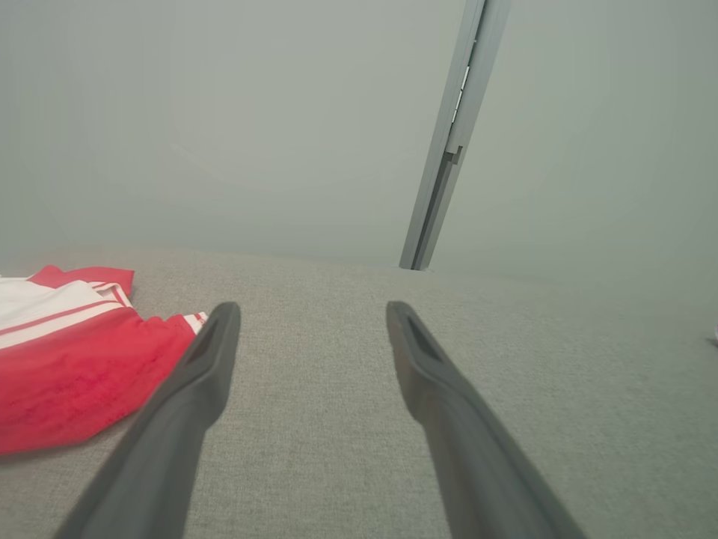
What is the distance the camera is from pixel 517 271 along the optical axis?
0.842 metres

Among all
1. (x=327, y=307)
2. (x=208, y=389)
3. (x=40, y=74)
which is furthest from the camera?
(x=40, y=74)

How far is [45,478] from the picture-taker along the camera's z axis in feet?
0.533

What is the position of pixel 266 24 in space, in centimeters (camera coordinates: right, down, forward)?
(-14.8, -39.3, 58.6)

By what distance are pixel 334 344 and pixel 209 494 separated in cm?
14.7

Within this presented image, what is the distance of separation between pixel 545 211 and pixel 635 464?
62.3cm

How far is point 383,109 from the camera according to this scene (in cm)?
66.7

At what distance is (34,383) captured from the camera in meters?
0.172

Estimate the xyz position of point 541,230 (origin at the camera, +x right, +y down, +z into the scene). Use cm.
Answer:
(37.8, -8.0, 80.7)

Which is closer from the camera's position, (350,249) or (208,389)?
(208,389)

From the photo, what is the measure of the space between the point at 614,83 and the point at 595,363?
0.584 m

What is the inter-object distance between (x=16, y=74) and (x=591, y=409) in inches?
35.97

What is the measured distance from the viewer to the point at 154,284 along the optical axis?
34.0 centimetres

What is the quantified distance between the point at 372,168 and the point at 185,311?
0.494 meters

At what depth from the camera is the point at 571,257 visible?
84.1 cm

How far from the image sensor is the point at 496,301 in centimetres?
43.4

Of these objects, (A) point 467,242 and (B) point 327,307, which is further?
(A) point 467,242

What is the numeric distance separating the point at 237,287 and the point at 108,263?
0.488 feet

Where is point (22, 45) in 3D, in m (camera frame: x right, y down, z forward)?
(-0.548, -0.372, 0.538)

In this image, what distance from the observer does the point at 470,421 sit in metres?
0.067

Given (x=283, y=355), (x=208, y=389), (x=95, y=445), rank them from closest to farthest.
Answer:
(x=208, y=389) < (x=95, y=445) < (x=283, y=355)

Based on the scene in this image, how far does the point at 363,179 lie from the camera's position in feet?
2.348
